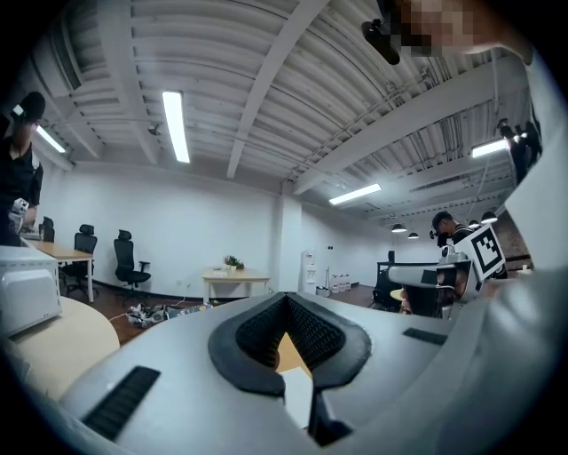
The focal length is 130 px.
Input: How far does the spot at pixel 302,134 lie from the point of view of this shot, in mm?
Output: About 1902 millimetres.
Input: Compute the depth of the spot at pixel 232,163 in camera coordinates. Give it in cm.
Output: About 231.4 centimetres.
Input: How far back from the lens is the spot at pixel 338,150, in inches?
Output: About 80.2 inches.
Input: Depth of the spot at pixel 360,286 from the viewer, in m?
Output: About 4.334 metres.
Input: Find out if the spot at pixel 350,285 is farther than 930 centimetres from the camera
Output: Nope.
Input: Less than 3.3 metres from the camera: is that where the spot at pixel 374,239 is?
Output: Nope.
